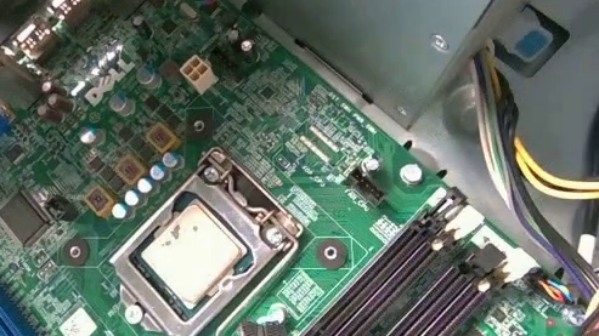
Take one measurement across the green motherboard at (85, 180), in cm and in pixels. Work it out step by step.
Physical span ≈ 13.8 cm
Edges: (0, 97), (235, 327)
Apparent span = sqrt((235 - 0)^2 + (327 - 97)^2) = 329 px
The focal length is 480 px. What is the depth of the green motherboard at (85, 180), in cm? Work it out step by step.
Distance = focal length * physical span / apparent span = 480 * 13.8 / 329 = 20.1 cm
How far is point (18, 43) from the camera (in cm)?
21.9
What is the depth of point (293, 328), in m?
0.183
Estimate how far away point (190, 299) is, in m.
0.186
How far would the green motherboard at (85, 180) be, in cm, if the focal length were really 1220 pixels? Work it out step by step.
Distance = focal length * physical span / apparent span = 1220 * 13.8 / 329 = 51.2 cm
